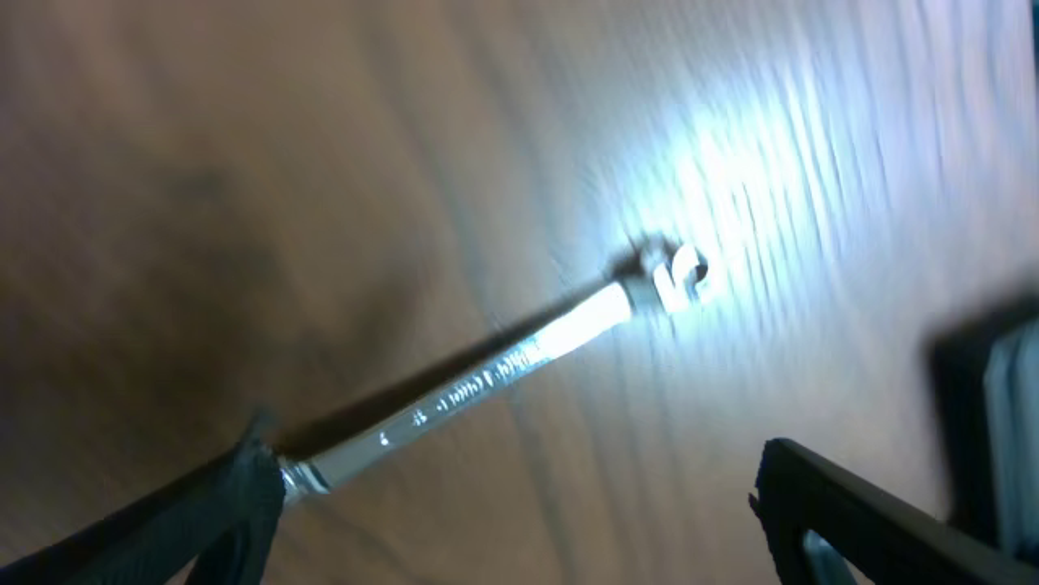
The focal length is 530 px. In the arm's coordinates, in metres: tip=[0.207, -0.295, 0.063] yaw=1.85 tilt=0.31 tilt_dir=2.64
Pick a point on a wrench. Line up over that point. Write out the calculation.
Wrench: at (505, 361)
Spot straight below the gripper: (462, 352)
Offset right in the image ≈ 0.012 m
Offset up in the image ≈ -0.001 m
Image right, in the arm's axes = (cos(yaw), sin(yaw)) = (cos(1.85), sin(1.85)) = (-0.276, 0.961)
Image up, in the arm's axes = (-sin(yaw), cos(yaw)) = (-0.961, -0.276)
Move = offset right * image right + offset up * image up = 0.012 * (-0.276, 0.961) + (-0.001) * (-0.961, -0.276) = (-0.002, 0.012) m
Goal = tip + move = (0.207, -0.295) + (-0.002, 0.012) = (0.205, -0.283) m
Distance to move = sqrt((-0.002)^2 + 0.012^2) = 0.012 m
Lined up to begin with (within 0.02 m)? 0.012 < 0.02, so yes
